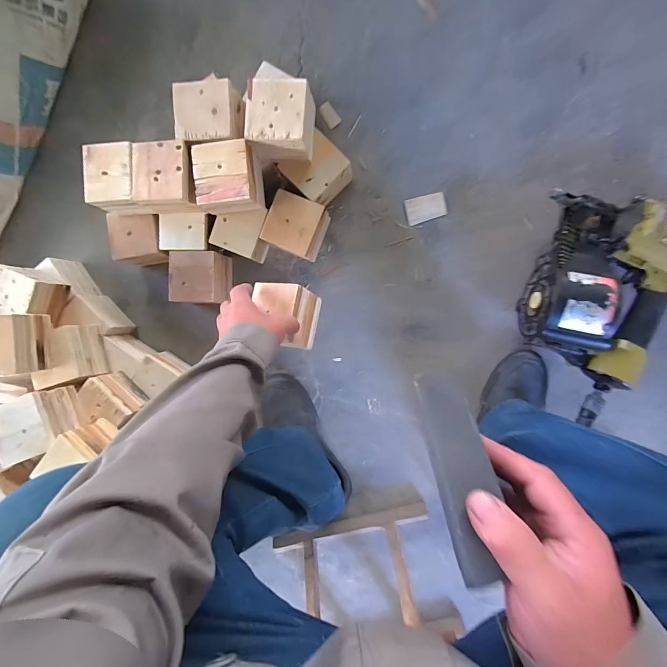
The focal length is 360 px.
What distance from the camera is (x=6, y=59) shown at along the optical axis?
70.1 centimetres

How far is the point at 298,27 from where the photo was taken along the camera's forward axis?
0.696 metres

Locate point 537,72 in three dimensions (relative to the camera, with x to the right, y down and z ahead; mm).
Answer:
(368, -471, 646)

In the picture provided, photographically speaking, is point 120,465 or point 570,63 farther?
point 570,63

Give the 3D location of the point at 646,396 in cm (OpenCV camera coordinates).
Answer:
(57.0, 11.5, 65.1)

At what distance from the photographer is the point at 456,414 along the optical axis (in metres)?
0.265

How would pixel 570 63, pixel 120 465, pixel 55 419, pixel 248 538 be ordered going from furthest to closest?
pixel 570 63 > pixel 55 419 > pixel 248 538 > pixel 120 465

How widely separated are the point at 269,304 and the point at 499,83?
582 millimetres

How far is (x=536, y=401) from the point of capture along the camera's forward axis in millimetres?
618

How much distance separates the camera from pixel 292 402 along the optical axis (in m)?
0.663

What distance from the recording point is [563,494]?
24.2cm

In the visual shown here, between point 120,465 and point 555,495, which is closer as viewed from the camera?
point 555,495

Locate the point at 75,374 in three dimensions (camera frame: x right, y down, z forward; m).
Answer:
(-0.441, 0.069, 0.612)

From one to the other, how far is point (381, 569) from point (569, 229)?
712 millimetres

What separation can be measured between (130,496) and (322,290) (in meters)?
0.500

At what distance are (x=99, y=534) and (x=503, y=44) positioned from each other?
0.908m

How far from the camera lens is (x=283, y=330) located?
0.504m

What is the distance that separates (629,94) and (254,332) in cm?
75.3

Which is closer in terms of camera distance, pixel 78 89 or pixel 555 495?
pixel 555 495

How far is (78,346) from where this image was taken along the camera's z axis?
0.629 m

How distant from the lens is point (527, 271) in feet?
2.115

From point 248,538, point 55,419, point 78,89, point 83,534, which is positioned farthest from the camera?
point 78,89

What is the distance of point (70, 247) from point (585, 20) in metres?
1.135
